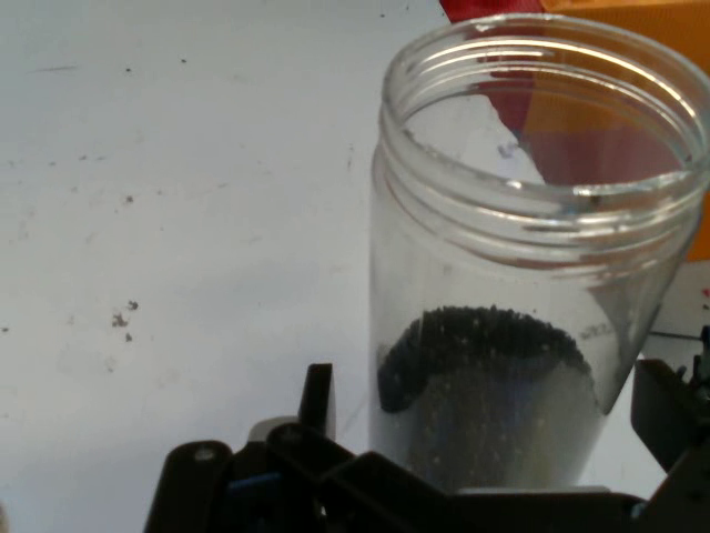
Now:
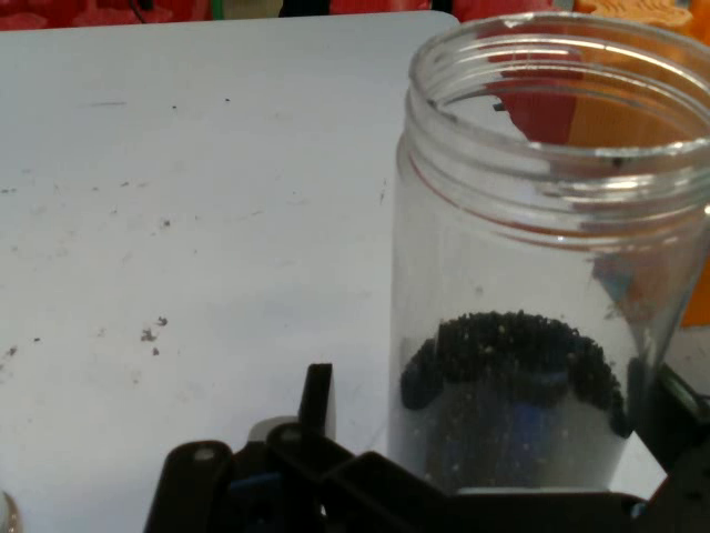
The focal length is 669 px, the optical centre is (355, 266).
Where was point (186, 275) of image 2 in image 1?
[154, 255]
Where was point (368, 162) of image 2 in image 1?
[334, 126]
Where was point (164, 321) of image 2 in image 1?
[135, 305]
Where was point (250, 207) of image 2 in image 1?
[215, 178]
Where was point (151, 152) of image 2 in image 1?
[108, 122]
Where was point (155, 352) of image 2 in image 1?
[128, 338]
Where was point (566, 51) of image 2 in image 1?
[538, 52]
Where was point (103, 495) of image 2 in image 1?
[86, 488]
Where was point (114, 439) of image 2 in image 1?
[92, 429]
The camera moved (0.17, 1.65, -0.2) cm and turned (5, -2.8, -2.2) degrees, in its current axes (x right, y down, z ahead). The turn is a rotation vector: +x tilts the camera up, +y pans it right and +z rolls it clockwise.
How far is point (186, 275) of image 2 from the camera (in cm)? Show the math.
In image 1: (154, 255)
Lens distortion: small
Without the rotation = (154, 255) rotated by (-5, 2.8, 2.2) degrees = (188, 306)
Parallax in y = 306 - 275 = 31 px
Pixels from centre = 306 - 266 = 40 px
Depth = (focal length × move down - pixels from centre × move ahead) / parallax = (669 × 1.65 - 40 × (-0.2)) / 31 = (1103.85 - (-8)) / 31 = 1111.85 / 31 = 35.9 cm
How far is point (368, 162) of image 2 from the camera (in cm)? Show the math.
In image 1: (334, 126)
Lens distortion: small
Without the rotation = (334, 126) rotated by (-5, 2.8, 2.2) degrees = (371, 186)
Parallax in y = 186 - 162 = 24 px
Pixels from centre = 186 - 266 = -80 px
Depth = (focal length × move down - pixels from centre × move ahead) / parallax = (669 × 1.65 - (-80) × (-0.2)) / 24 = (1103.85 - 16) / 24 = 1087.85 / 24 = 45.3 cm
